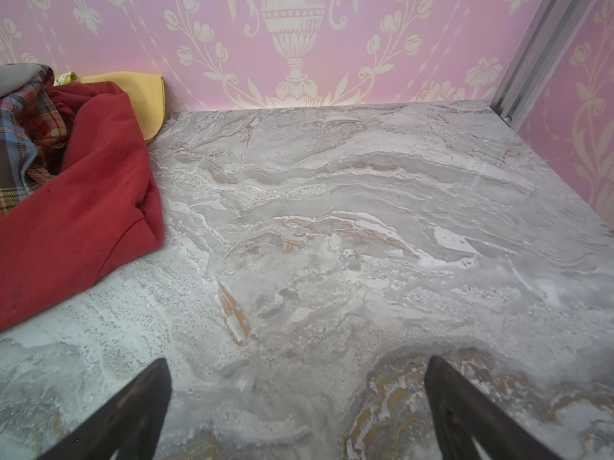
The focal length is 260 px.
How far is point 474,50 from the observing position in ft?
1.209

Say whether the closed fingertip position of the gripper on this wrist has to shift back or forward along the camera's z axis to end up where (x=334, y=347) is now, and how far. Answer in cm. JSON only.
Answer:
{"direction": "forward", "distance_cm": 7.8}

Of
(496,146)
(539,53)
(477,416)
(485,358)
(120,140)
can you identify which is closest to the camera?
(477,416)

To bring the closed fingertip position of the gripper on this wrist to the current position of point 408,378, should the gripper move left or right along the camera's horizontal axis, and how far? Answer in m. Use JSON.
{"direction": "right", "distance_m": 0.067}

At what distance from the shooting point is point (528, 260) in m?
0.215

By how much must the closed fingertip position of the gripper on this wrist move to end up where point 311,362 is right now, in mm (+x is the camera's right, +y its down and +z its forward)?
(8, 31, 72)

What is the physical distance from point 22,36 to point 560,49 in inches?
28.46

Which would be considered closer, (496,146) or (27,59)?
(496,146)

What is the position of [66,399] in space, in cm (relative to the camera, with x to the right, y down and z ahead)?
(-14.7, 9.7, 15.3)

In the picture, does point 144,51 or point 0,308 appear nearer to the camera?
point 0,308

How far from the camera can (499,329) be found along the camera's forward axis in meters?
0.181

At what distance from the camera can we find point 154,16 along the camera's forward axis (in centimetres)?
32.6

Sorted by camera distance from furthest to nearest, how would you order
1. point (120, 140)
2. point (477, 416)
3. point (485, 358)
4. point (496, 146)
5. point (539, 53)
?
point (539, 53)
point (496, 146)
point (120, 140)
point (485, 358)
point (477, 416)

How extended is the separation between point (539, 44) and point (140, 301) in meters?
0.534

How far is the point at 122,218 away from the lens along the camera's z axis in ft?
0.676

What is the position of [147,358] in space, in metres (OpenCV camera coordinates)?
(-0.106, 0.080, 0.168)

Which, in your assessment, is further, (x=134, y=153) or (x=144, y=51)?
(x=144, y=51)

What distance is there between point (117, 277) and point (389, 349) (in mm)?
217

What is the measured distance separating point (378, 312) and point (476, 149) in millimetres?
240

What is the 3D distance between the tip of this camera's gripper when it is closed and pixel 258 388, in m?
0.079

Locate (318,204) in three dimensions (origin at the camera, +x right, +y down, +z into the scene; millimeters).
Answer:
(11, -24, 256)

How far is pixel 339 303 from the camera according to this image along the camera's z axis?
192 millimetres

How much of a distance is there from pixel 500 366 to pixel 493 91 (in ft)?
1.331

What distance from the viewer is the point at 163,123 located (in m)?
0.363

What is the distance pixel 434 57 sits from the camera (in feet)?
1.221

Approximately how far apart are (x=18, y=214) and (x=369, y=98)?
0.435 m

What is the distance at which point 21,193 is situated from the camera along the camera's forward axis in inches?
8.07
